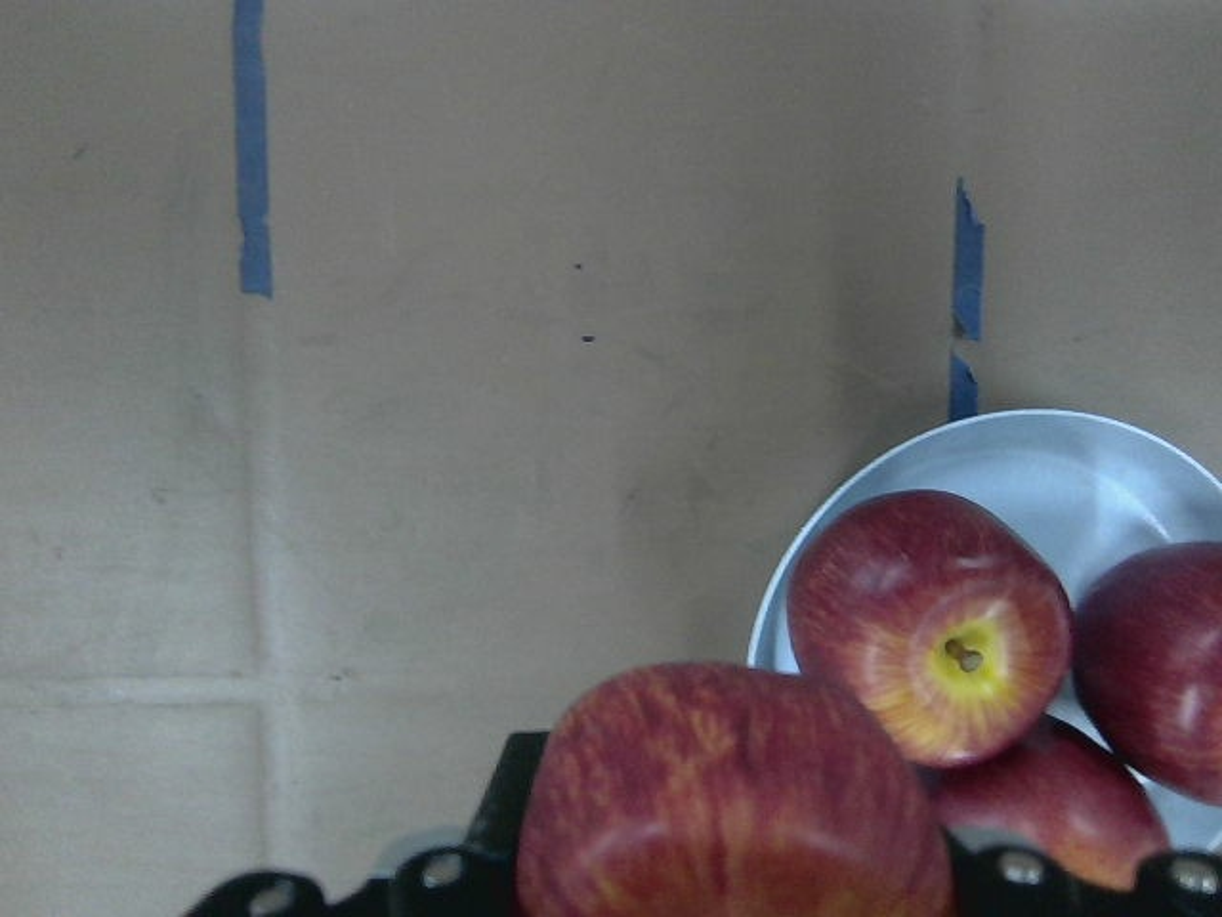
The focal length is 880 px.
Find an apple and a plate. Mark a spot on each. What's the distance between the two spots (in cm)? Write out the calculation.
Apple: pixel (701, 788), depth ≈ 11.7 cm
Plate: pixel (1096, 491), depth ≈ 29.7 cm
Gap in the image plane ≈ 15.3 cm
Depth gap = 29.7 - 11.7 = 18.0 cm
Total distance = √(gap in the image plane² + depth gap²) = √(15.3² + 18.0²) = 23.6 cm
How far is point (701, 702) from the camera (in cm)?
13.1
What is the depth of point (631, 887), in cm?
11.1
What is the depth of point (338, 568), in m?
0.30
